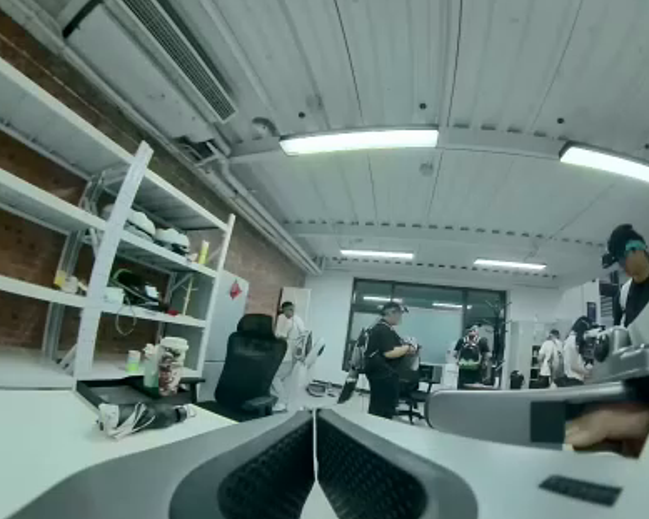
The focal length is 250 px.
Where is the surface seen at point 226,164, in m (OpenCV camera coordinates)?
(-0.956, -0.956, 2.333)

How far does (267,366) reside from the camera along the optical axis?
5.335 ft

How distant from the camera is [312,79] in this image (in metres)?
1.732

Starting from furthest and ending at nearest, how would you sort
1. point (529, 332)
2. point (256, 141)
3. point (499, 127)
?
point (529, 332) > point (256, 141) > point (499, 127)

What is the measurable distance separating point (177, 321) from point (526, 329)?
18.349 feet

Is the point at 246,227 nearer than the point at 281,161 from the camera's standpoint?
No

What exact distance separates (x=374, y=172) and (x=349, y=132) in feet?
3.561

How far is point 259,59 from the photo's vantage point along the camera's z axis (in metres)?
1.588

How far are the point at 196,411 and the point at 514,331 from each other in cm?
552.8

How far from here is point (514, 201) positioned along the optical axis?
8.658ft

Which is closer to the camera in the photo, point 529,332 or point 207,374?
point 207,374

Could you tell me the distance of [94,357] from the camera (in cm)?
127.0

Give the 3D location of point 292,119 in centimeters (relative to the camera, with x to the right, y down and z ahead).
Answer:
(-27.0, -126.6, 213.3)

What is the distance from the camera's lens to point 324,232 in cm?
404.2

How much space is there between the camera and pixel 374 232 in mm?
3844

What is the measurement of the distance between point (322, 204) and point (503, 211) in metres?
2.391

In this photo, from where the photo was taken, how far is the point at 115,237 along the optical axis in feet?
3.710

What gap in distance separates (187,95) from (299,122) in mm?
971

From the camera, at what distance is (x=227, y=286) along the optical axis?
2.201 metres

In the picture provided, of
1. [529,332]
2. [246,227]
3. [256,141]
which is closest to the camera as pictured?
[256,141]

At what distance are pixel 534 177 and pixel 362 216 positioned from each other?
2.222m

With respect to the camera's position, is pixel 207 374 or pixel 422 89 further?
pixel 207 374

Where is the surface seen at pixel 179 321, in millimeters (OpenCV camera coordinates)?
(-1018, 420, 1567)
